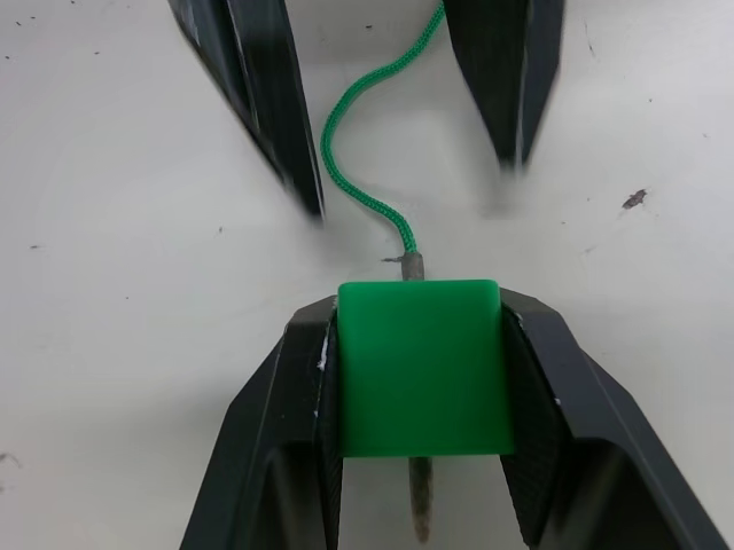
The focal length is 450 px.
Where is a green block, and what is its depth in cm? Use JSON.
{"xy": [422, 367], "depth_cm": 7.6}
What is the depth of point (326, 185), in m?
0.110
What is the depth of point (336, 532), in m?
0.072
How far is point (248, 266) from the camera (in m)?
0.105
